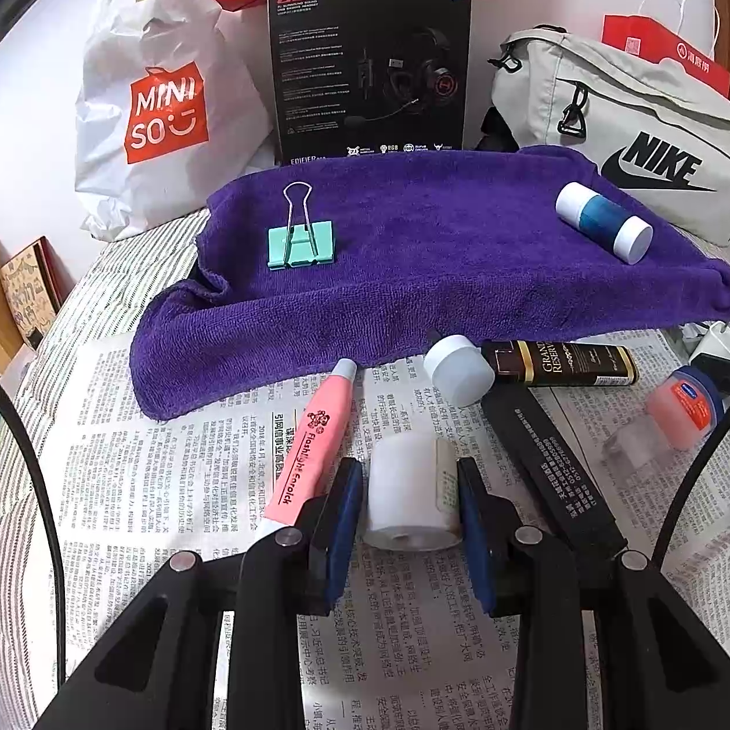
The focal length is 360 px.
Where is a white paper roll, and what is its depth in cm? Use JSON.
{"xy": [407, 504], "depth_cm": 9.4}
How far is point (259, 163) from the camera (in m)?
0.315
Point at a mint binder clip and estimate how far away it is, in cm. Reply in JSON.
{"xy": [300, 243], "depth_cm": 20.2}
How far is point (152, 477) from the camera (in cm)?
12.1
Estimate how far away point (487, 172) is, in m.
0.284
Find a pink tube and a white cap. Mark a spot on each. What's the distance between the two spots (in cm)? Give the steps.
Pink tube: at (311, 446), depth ≈ 12.3 cm
White cap: at (459, 371), depth ≈ 13.7 cm
Offset across the image ≈ 6.1 cm
Depth offset = 13.7 − 12.3 = 1.4 cm
Straight-line distance = √(offset across the image² + depth offset²) = √(6.1² + 1.4²) = 6.3 cm
